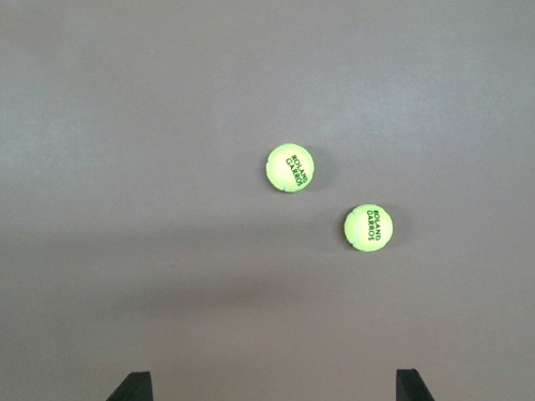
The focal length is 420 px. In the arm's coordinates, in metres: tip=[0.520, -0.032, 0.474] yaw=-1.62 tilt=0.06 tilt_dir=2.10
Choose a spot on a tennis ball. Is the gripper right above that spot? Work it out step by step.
Tennis ball: at (291, 162)
Spot straight below the gripper: (306, 220)
Offset right in the picture ≈ -0.018 m
Offset up in the picture ≈ 0.088 m
Picture right, in the arm's axes = (cos(yaw), sin(yaw)) = (cos(-1.62), sin(-1.62)) = (-0.049, -0.999)
Picture up, in the arm's axes = (-sin(yaw), cos(yaw)) = (0.999, -0.049)
Move = offset right × picture right + offset up × picture up = -0.018 × (-0.049, -0.999) + 0.088 × (0.999, -0.049) = (0.089, 0.014) m
Target = tip + move = (0.520, -0.032) + (0.089, 0.014) = (0.609, -0.018) m
Distance to move = √(0.089² + 0.014²) = 0.090 m
Lined up (within 0.02 m)? 0.090 ≥ 0.02, so no
